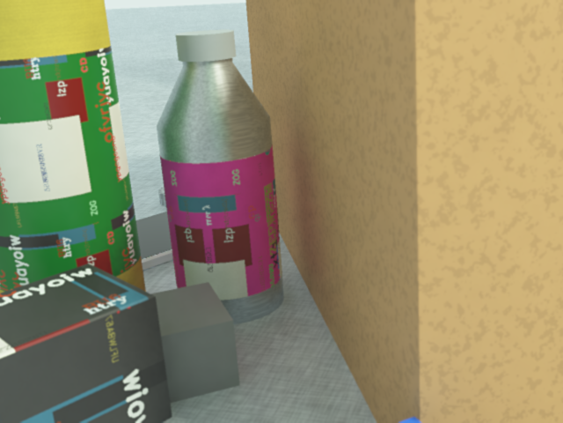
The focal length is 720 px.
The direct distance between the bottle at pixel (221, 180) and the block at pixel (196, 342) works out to 9 centimeters.
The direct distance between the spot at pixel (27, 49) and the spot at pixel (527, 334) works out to 23 centimeters.
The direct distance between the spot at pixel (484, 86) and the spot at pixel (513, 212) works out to 4 centimeters.
